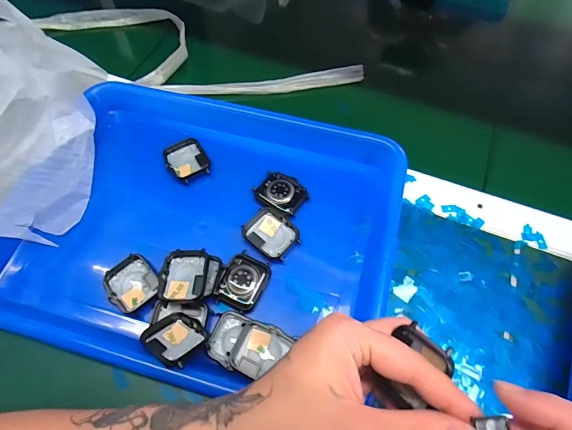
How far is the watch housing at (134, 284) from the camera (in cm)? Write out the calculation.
Opposite edges: (108, 299), (152, 267)
Physical size ≈ 4.5 cm
Apparent size = sqrt((152 - 108)^2 + (299 - 267)^2) = 54 px
Focal length ≈ 360 px
Distance = focal length * physical size / apparent size = 360 * 4.5 / 54 = 30.0 cm
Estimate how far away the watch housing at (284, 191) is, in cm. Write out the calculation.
Opposite edges: (264, 179), (298, 209)
Physical size ≈ 4.2 cm
Apparent size = sqrt((298 - 264)^2 + (209 - 179)^2) = 45 px
Distance = focal length * physical size / apparent size = 360 * 4.2 / 45 = 33.6 cm
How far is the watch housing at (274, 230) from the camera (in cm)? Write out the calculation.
Opposite edges: (253, 216), (287, 253)
Physical size ≈ 4.4 cm
Apparent size = sqrt((287 - 253)^2 + (253 - 216)^2) = 50 px
Distance = focal length * physical size / apparent size = 360 * 4.4 / 50 = 31.7 cm
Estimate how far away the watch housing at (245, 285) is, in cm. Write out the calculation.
Opposite edges: (255, 259), (230, 306)
Physical size ≈ 4.4 cm
Apparent size = sqrt((255 - 230)^2 + (306 - 259)^2) = 53 px
Distance = focal length * physical size / apparent size = 360 * 4.4 / 53 = 29.9 cm
